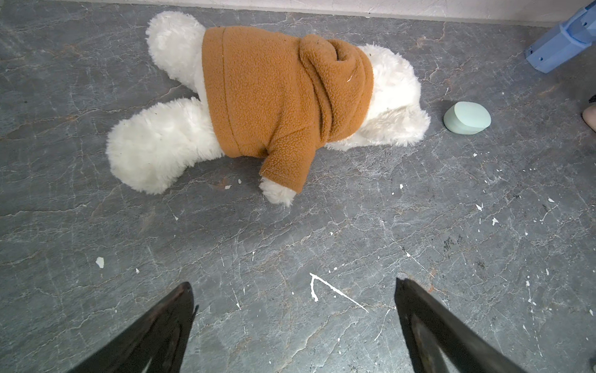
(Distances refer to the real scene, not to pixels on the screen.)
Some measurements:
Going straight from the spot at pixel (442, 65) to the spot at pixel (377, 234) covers twelve inches.
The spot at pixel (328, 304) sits eight inches from the camera.
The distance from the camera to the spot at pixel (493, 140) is thirteen inches.
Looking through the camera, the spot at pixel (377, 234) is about ten inches away.
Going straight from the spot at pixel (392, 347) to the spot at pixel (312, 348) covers three inches.
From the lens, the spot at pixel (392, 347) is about eight inches away.
